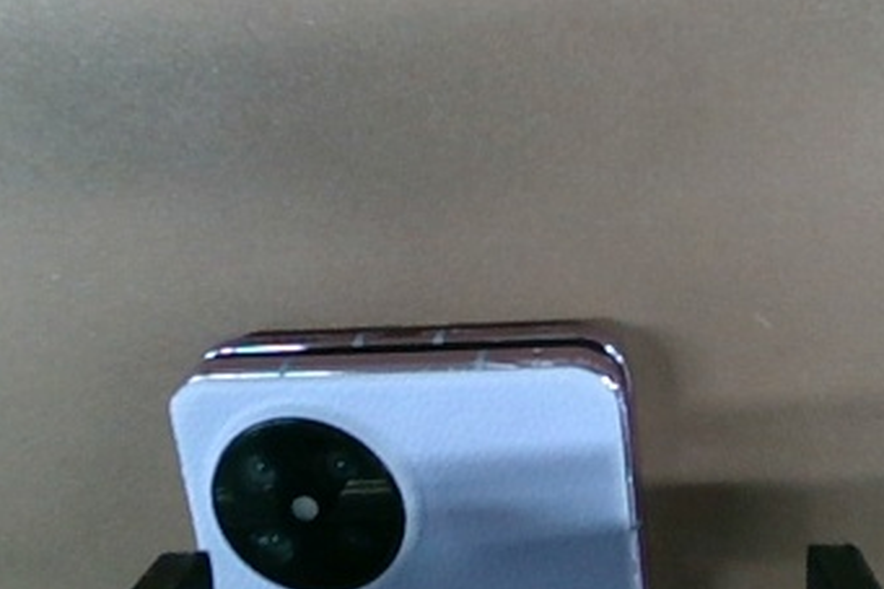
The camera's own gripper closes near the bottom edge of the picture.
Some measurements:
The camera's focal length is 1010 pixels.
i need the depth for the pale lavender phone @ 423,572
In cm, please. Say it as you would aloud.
Sixteen centimetres.

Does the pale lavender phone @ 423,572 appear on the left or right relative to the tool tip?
Left.

